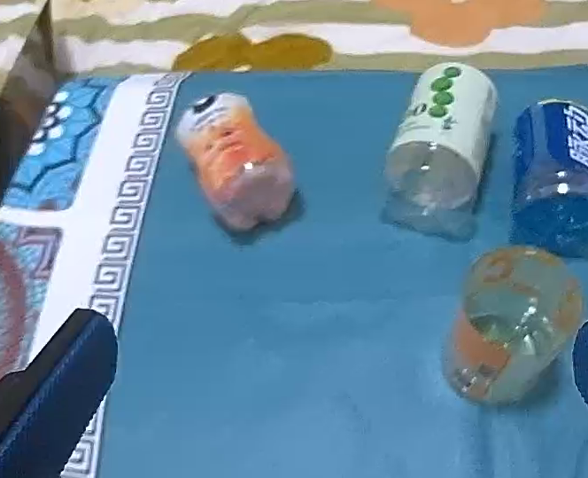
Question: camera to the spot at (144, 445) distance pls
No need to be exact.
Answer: ~30cm.

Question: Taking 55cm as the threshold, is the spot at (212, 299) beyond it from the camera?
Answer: No.

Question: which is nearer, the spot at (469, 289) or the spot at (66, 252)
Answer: The spot at (469, 289).

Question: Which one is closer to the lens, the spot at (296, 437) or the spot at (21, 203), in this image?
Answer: The spot at (296, 437).

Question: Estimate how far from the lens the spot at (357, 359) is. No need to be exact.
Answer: ~32cm.

